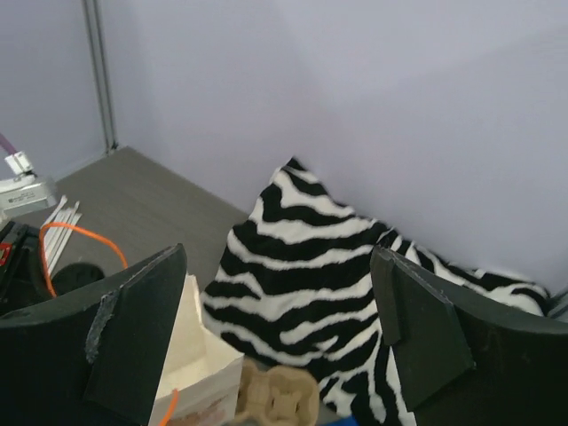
Measured at the fingertips, my distance to the bag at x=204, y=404 is 296 millimeters.
